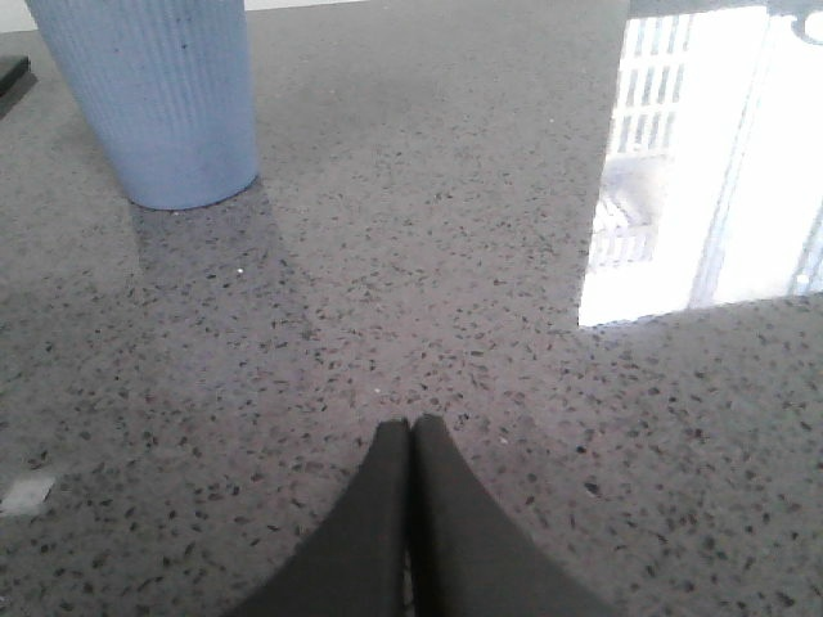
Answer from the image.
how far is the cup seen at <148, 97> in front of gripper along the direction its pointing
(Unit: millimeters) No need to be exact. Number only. 139
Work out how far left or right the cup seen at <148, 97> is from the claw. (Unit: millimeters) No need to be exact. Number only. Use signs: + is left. +94
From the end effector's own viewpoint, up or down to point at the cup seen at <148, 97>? up
